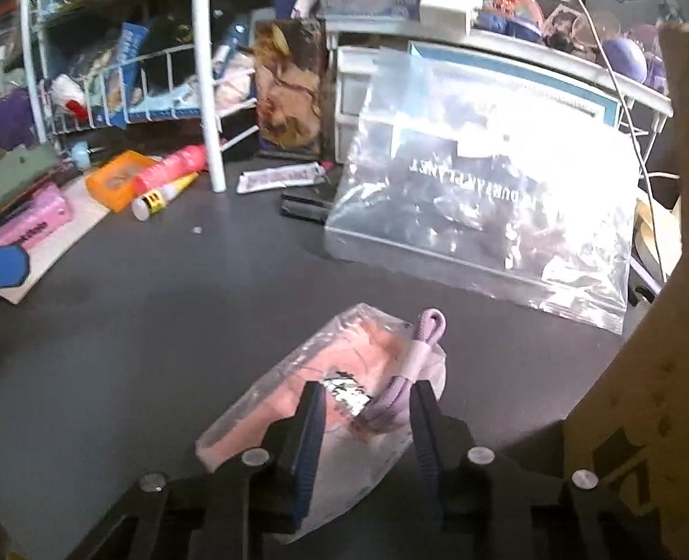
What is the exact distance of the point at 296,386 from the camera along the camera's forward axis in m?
0.150

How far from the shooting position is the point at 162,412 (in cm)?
15.0

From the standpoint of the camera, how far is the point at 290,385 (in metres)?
0.151

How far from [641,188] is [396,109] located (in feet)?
1.053

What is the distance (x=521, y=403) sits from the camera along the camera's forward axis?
6.11 inches

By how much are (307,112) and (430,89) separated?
0.143m

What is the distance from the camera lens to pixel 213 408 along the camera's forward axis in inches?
6.08

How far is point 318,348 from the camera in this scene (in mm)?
165

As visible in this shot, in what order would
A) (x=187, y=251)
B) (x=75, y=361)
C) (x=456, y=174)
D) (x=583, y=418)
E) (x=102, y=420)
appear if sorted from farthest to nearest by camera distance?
1. (x=187, y=251)
2. (x=456, y=174)
3. (x=75, y=361)
4. (x=102, y=420)
5. (x=583, y=418)

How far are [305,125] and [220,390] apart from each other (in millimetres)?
281

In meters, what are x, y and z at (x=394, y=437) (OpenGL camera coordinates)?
(0.021, -0.066, -0.137)

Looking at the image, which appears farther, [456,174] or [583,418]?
[456,174]

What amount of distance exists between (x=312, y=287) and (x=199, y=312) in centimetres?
7.2

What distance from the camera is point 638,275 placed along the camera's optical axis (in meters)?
0.227

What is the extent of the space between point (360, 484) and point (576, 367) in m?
0.143

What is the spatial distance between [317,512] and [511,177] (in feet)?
0.748

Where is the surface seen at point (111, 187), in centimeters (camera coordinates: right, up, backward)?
(-24.6, 9.9, -30.0)

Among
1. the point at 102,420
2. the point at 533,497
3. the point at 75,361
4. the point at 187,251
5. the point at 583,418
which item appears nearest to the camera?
the point at 533,497

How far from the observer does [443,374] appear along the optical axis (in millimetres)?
154

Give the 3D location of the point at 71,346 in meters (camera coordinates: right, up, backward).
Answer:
(-0.181, -0.040, -0.176)

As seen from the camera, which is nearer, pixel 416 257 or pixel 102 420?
pixel 102 420

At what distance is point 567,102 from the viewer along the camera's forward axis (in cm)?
22.2

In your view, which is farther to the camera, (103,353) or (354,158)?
(354,158)
